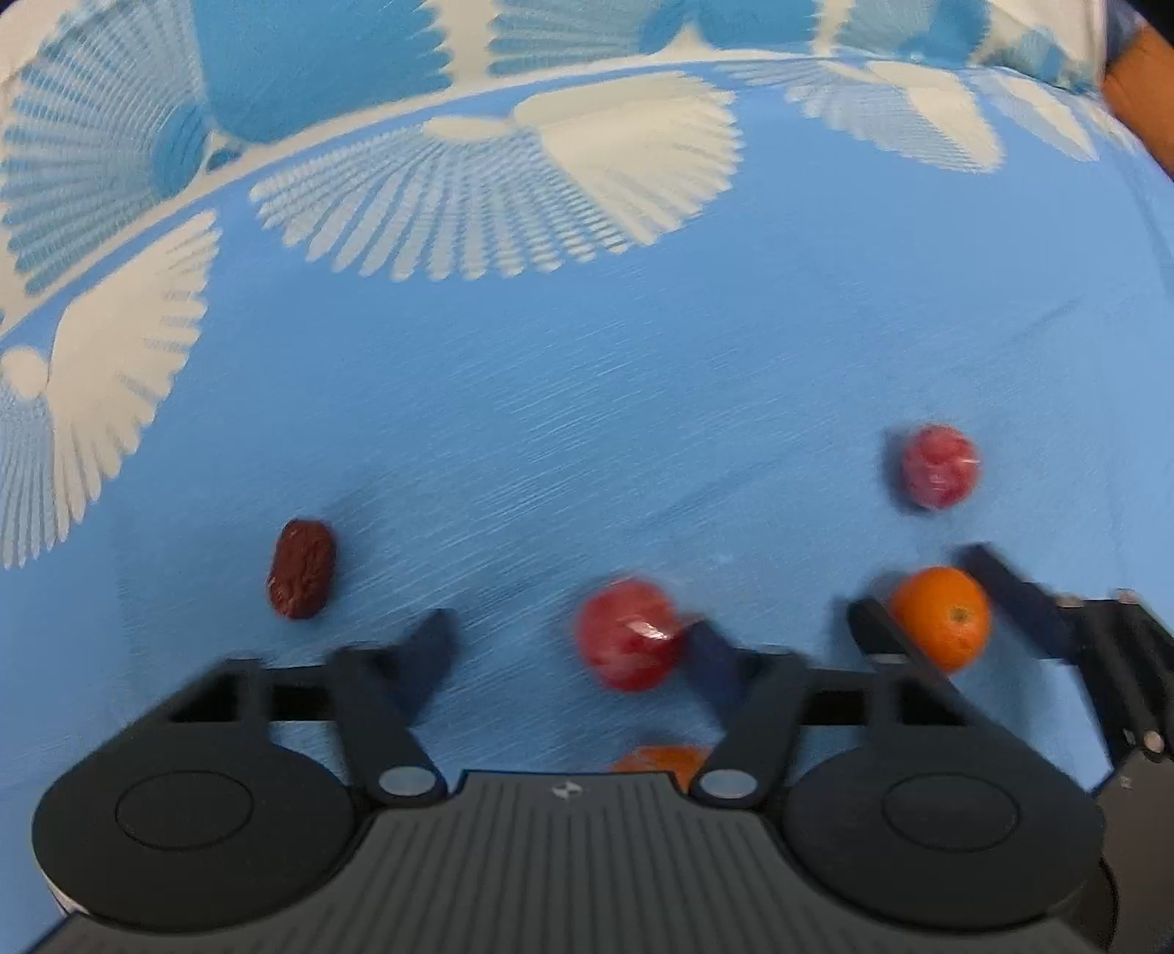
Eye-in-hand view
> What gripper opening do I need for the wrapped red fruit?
1.1 inches
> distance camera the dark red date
5.9 inches
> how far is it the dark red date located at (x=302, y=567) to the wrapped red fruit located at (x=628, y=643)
3.9 inches
